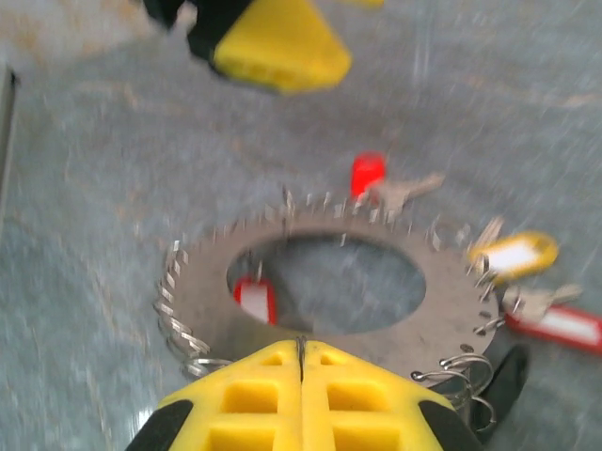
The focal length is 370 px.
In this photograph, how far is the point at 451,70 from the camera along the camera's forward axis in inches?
12.97

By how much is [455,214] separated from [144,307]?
0.624ft

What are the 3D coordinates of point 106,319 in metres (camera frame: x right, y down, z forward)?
(-0.113, 0.055, 0.207)

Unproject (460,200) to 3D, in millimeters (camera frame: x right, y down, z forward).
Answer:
(96, -14, 226)

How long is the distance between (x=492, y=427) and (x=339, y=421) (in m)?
0.120

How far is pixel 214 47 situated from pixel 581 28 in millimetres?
365

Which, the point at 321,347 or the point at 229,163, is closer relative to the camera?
the point at 321,347

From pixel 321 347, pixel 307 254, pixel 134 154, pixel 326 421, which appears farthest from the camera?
pixel 134 154

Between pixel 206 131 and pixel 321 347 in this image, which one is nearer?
pixel 321 347

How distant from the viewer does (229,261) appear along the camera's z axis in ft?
0.550

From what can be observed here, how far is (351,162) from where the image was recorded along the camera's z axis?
0.872ft

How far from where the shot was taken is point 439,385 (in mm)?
110

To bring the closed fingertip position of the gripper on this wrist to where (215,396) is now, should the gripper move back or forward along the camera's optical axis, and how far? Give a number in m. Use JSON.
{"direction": "back", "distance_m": 0.028}

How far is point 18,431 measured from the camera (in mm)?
173

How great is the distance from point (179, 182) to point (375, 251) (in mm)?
160

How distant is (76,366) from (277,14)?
8.10 inches

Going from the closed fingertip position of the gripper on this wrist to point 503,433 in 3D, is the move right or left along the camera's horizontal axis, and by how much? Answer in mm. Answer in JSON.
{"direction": "right", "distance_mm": 78}

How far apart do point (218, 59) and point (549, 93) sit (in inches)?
10.22

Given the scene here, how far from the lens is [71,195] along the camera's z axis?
0.952ft

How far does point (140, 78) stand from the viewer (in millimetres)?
420

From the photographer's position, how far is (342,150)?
0.907 feet

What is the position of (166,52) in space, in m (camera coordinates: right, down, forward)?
(-0.174, -0.215, 0.461)

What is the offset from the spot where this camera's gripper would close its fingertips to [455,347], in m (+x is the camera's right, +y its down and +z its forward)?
(0.050, 0.006, 0.028)

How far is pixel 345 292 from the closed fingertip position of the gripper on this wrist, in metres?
0.105

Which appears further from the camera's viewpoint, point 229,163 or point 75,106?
point 75,106

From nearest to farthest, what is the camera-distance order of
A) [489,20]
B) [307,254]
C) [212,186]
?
1. [307,254]
2. [212,186]
3. [489,20]

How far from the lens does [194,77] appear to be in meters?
0.399
